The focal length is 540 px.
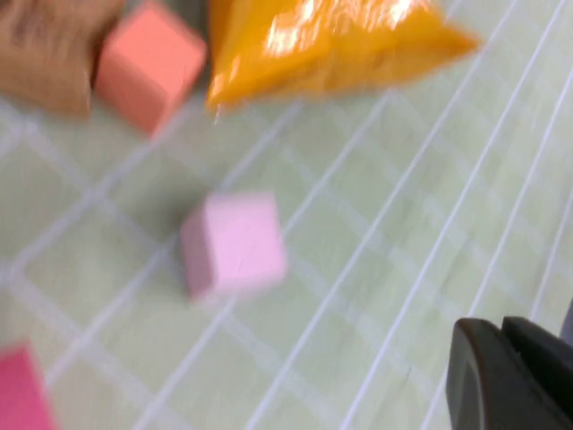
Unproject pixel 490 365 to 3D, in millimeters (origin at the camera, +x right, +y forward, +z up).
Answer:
(34, 90, -24)

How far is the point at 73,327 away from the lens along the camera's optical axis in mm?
228

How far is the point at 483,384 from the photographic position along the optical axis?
8.5 centimetres

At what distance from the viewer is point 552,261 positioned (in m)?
0.39

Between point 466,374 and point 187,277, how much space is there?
178 mm

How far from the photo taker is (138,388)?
0.23 m

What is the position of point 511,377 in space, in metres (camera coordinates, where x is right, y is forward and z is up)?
(0.036, 0.086, -0.024)

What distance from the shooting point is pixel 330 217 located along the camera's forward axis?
1.033ft

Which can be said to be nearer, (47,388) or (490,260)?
(47,388)

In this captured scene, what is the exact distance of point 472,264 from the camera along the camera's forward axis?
0.35 m

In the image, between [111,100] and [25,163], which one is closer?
[25,163]

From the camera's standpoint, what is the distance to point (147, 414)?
0.23 m

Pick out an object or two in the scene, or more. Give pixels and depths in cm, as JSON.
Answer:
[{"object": "pale pink cube", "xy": [235, 243], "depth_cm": 23.8}, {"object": "magenta cube", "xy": [18, 394], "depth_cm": 20.6}]

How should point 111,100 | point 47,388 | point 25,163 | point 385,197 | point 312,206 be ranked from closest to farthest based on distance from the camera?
1. point 47,388
2. point 25,163
3. point 111,100
4. point 312,206
5. point 385,197

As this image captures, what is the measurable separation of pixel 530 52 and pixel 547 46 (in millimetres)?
34

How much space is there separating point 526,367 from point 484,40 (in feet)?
1.43

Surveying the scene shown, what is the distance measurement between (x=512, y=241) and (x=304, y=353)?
192 millimetres

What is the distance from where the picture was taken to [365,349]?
0.29 meters
